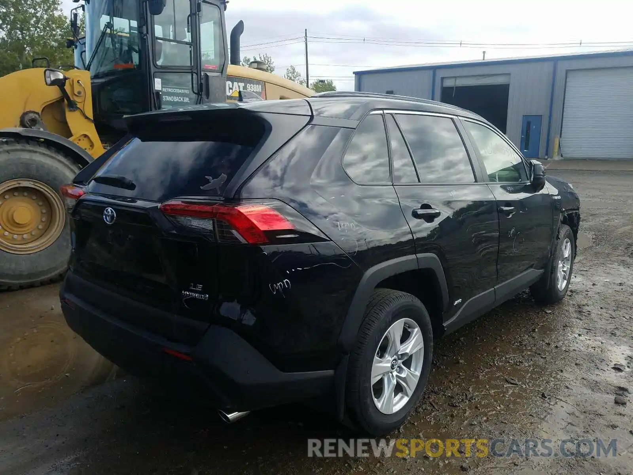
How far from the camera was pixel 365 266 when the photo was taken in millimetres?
2506

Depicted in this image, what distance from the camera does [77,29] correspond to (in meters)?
6.89

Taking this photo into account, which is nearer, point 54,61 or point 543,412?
point 543,412

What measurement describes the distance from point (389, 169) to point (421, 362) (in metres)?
1.19

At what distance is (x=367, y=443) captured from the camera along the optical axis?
2758 mm

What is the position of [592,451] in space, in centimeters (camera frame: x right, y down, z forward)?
(153, 118, 273)

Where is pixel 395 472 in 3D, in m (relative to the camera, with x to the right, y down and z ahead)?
(0.41, 1.21, 2.54)

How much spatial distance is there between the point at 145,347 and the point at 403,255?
1.42 meters

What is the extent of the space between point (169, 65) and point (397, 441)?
5056 mm

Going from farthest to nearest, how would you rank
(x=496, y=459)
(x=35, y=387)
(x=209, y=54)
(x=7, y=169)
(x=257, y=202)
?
(x=209, y=54)
(x=7, y=169)
(x=35, y=387)
(x=496, y=459)
(x=257, y=202)

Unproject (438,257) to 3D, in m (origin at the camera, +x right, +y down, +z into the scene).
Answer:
(0.75, 0.12, 3.00)

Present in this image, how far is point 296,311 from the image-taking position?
2244 mm

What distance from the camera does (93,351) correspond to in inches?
151

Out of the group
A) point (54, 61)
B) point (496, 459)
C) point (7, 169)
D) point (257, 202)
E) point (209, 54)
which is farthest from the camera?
point (54, 61)

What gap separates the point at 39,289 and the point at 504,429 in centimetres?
471

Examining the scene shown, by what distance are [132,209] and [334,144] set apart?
1080 millimetres

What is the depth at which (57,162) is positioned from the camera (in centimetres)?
523

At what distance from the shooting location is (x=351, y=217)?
249 cm

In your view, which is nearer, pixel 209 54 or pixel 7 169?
pixel 7 169

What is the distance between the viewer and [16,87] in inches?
218

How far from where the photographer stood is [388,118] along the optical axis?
3.05 m

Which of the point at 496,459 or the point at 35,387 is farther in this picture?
the point at 35,387

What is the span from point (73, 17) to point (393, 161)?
6060mm
